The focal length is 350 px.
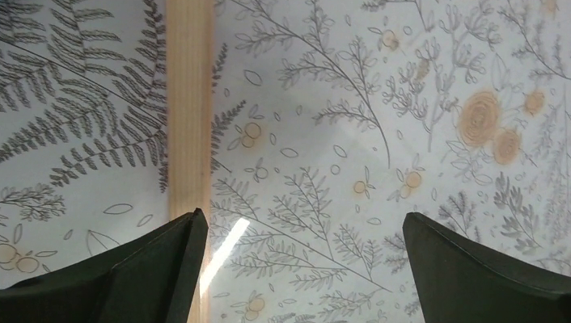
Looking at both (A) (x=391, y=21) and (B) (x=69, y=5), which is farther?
(A) (x=391, y=21)

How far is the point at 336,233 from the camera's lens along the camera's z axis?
8.69 inches

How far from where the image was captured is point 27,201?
160 mm

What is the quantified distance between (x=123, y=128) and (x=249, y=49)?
0.229ft

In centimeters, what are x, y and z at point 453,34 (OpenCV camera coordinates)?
(10.4, -7.9, 21.0)

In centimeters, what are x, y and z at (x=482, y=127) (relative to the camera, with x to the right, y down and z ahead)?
(14.1, -2.5, 23.9)

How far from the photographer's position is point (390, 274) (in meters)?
0.246

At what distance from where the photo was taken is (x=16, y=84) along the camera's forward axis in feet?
0.485

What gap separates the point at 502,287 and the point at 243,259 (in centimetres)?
15.4

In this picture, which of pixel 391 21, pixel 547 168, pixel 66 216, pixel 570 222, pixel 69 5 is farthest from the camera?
pixel 570 222

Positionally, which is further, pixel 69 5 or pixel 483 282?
pixel 69 5

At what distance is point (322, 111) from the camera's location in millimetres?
195

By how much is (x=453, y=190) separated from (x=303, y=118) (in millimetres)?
133

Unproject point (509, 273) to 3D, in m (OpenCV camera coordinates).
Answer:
(0.051, 0.026, 0.074)

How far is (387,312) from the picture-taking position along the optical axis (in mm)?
256

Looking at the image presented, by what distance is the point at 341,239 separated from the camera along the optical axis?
22.3 cm

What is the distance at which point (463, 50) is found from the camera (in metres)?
0.216

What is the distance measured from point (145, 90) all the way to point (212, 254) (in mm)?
93

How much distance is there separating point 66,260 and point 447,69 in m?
0.238

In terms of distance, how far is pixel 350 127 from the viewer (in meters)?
0.204

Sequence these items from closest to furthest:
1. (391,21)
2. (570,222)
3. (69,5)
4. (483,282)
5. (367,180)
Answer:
(483,282), (69,5), (391,21), (367,180), (570,222)

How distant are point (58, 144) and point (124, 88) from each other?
0.122 ft

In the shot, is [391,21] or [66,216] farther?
[391,21]
